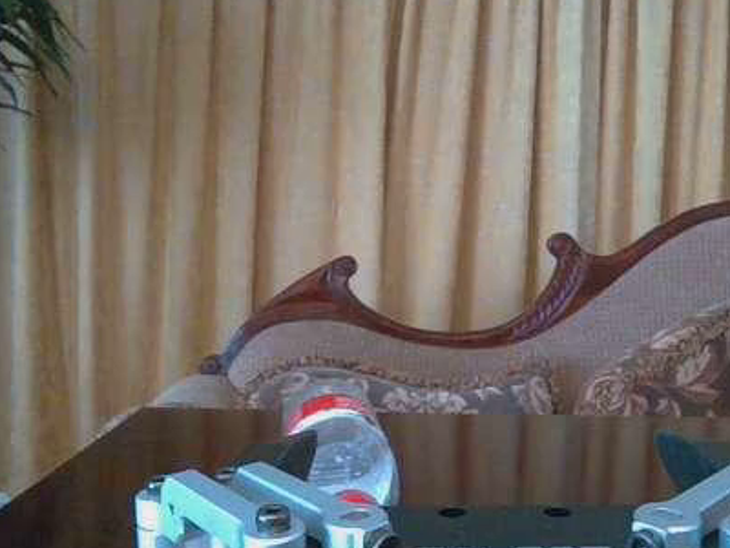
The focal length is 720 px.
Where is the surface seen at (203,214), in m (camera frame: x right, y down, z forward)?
(-0.505, -0.188, 2.359)

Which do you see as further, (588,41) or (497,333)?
(588,41)

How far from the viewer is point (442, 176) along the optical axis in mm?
2320

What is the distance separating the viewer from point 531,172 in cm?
229.7

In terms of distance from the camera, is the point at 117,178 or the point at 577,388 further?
the point at 117,178

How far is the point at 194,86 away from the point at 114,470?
199.0 centimetres

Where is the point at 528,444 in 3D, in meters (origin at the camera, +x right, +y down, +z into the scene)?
(0.128, 0.134, 0.552)

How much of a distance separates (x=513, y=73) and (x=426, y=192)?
1.561 ft

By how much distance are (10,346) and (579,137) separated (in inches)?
75.03

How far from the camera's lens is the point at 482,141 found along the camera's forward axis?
2322mm

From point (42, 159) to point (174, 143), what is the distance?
15.82 inches

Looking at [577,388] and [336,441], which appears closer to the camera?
[336,441]

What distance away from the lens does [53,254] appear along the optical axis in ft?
7.802

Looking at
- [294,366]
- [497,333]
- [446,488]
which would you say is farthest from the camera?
[497,333]

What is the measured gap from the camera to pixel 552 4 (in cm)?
227.5

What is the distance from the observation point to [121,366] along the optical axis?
2.382 m

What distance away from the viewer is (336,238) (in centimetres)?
236.1

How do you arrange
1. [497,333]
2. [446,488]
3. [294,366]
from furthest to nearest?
[497,333] → [294,366] → [446,488]

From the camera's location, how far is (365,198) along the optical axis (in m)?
2.310

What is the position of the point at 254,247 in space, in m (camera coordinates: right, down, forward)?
(-0.346, -0.085, 2.359)

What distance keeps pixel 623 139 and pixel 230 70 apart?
50.76 inches

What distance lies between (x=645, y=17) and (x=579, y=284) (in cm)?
105.1

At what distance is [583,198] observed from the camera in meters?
2.269
